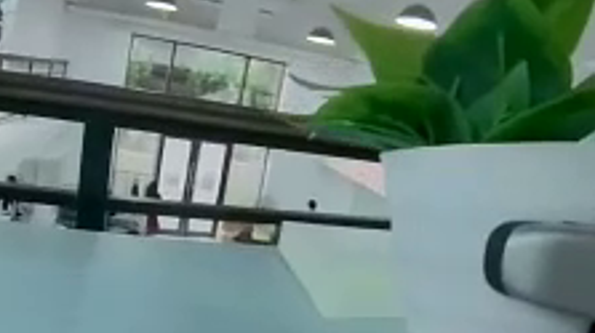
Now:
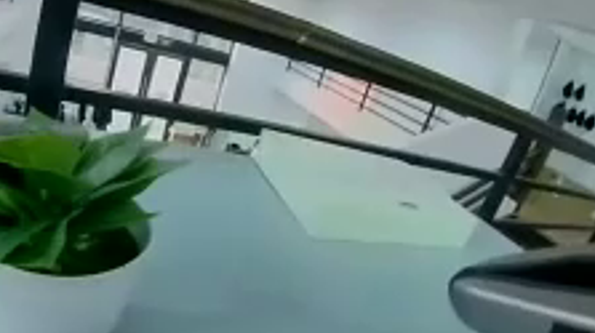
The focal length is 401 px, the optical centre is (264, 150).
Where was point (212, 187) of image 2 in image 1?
[239, 280]
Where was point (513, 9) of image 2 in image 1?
hidden
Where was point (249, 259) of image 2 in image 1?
out of view
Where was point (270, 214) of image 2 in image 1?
[291, 300]
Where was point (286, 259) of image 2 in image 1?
out of view
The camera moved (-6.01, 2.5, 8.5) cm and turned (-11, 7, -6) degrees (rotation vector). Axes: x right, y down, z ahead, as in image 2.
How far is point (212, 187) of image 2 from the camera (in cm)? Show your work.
Match in image 1: (239, 280)
Lens distortion: small
With the camera's turn undone = (239, 280) rotated by (11, -7, 6) degrees = (182, 195)
Parallax in x = 182 - 212 = -30 px
Pixels from centre = 182 - 264 = -82 px
Depth = (focal length * move right - pixels from centre * move ahead) / parallax = (401 * (-6.01) - (-82) * 8.5) / (-30) = (-2410.01 - (-697)) / (-30) = -1713.01 / (-30) = 57.1 cm
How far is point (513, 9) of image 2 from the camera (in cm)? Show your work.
Match in image 1: hidden, so can't triangulate
Estimated depth ~ 424.6 cm
